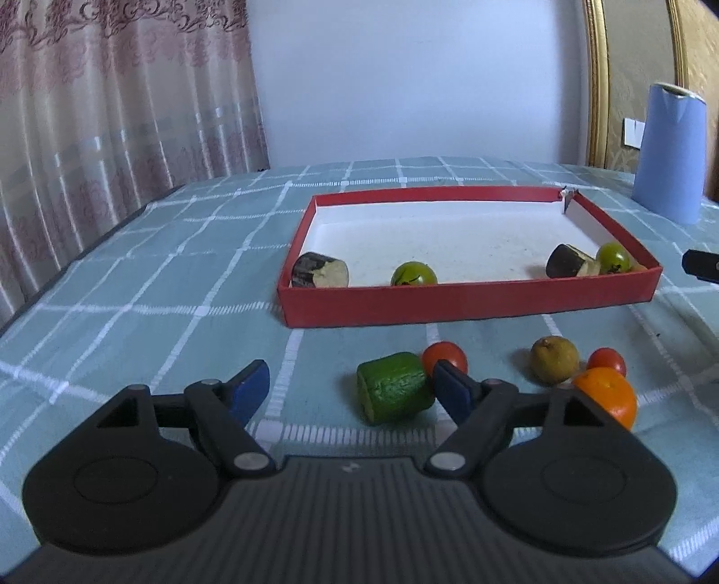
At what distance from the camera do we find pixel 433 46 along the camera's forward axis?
2.878 feet

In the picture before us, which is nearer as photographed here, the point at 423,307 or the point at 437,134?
the point at 423,307

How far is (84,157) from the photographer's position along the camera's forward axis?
62.8 centimetres

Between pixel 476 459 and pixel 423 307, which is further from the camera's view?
pixel 423 307

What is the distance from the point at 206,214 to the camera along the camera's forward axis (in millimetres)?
461

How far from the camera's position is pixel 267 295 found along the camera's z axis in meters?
0.267

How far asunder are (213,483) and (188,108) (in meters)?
1.196

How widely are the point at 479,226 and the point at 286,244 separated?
0.673ft

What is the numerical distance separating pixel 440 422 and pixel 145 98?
1036 millimetres

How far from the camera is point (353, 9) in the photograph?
87.3 cm

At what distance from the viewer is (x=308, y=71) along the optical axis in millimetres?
1051

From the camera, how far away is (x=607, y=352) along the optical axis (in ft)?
0.491

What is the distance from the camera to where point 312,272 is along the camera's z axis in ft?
0.751

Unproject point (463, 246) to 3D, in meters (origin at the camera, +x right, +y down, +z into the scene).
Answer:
(0.107, -0.036, 0.305)

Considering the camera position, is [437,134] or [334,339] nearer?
[334,339]

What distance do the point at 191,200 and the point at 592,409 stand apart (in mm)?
613

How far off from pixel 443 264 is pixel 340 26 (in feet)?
3.614

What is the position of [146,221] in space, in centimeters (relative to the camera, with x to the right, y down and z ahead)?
(-34.3, -10.6, 48.3)

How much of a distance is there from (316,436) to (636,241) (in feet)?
1.060

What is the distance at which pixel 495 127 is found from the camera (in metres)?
0.961

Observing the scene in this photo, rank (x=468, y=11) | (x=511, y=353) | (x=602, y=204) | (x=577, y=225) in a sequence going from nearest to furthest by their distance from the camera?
1. (x=511, y=353)
2. (x=577, y=225)
3. (x=602, y=204)
4. (x=468, y=11)

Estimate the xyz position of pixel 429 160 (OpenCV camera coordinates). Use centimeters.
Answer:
(15.8, -24.8, 62.5)

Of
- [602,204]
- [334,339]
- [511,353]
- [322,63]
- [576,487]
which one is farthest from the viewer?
[322,63]
